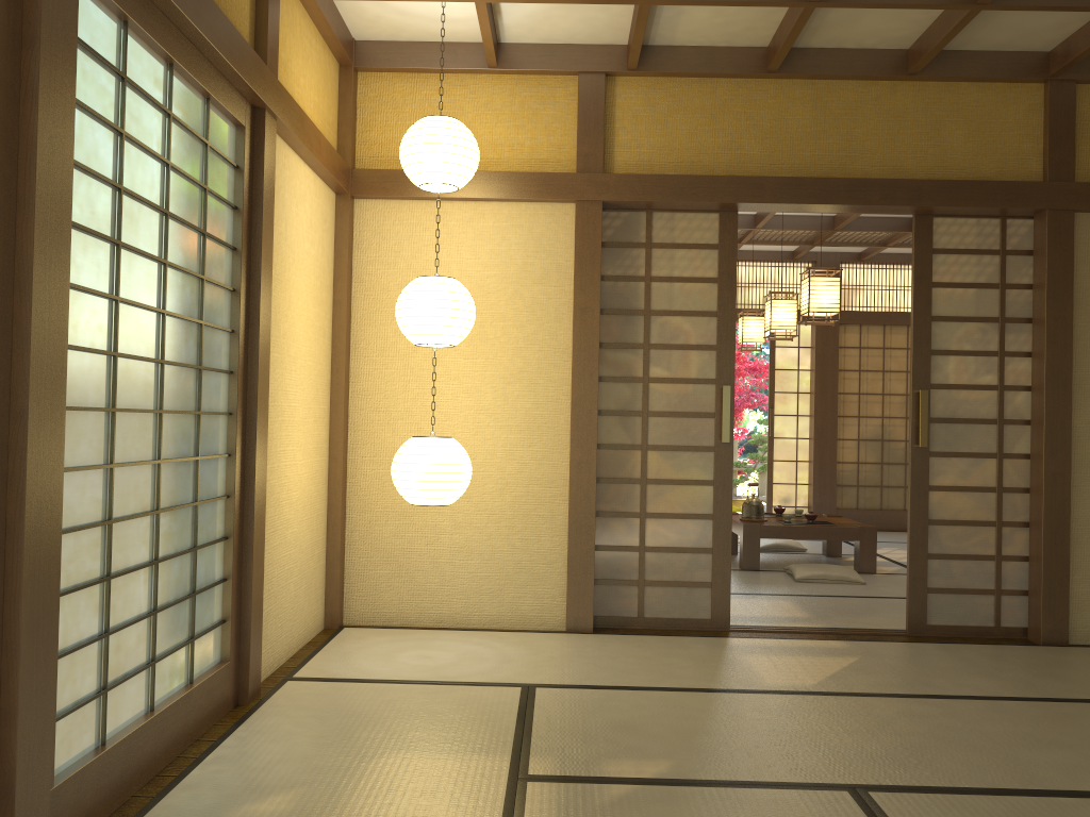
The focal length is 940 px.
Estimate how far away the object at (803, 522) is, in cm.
730.7
